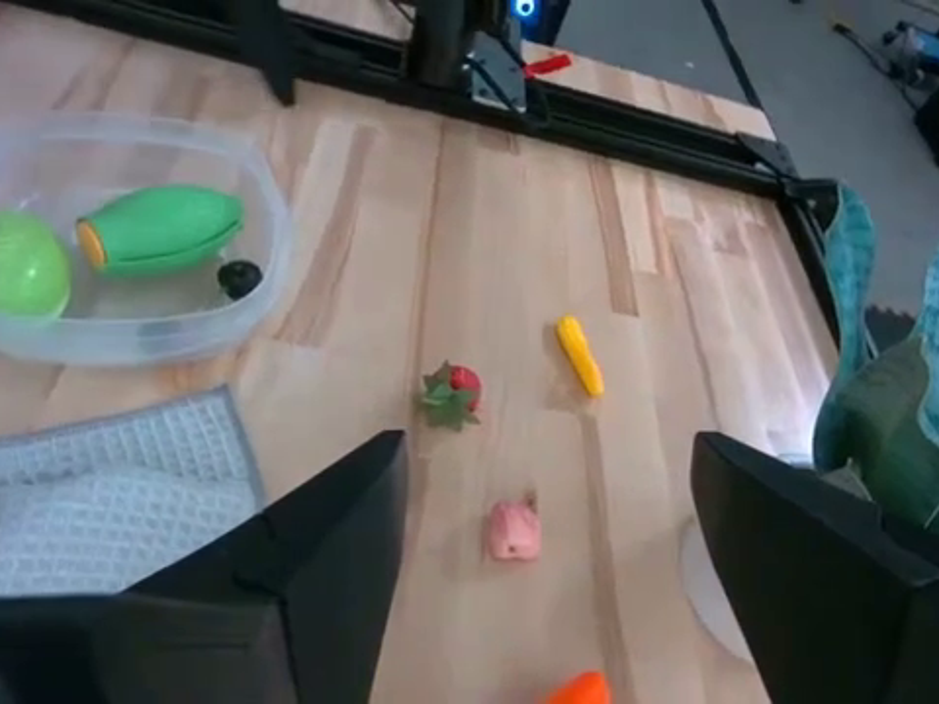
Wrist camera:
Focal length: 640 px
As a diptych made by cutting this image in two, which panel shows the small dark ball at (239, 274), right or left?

Left

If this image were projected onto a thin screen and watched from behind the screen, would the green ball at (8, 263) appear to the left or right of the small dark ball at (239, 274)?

Right

